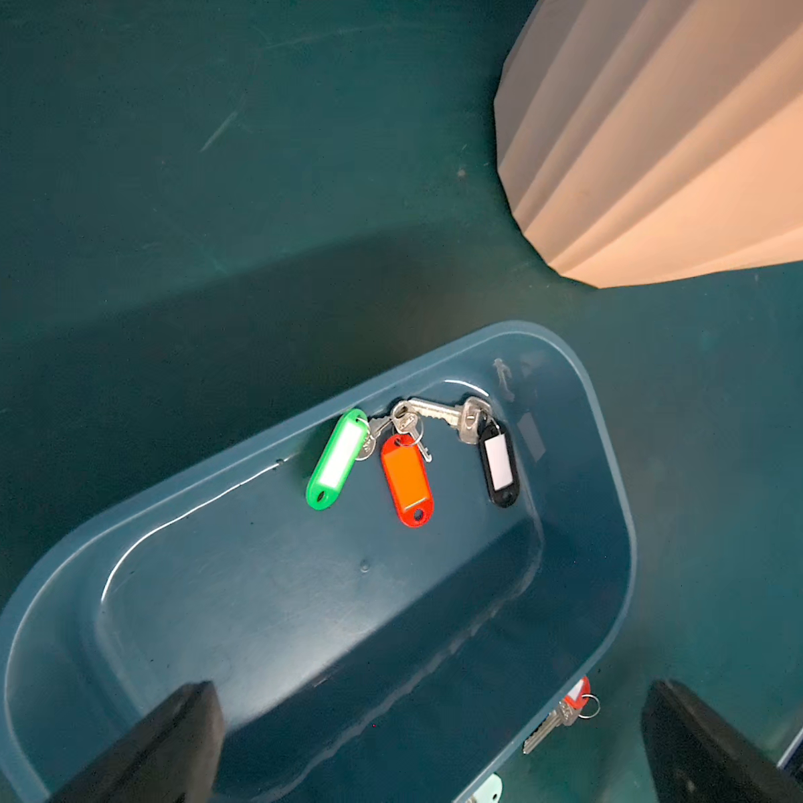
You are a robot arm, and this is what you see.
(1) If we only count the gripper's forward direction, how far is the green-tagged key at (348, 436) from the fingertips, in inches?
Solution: ~4.7 in.
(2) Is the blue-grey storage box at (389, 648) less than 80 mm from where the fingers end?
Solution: No.
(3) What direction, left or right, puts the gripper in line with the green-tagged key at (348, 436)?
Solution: Left.
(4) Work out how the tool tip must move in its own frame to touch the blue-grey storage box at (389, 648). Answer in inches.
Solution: Left: 0.9 in; down: 4.6 in; forward: 4.0 in.
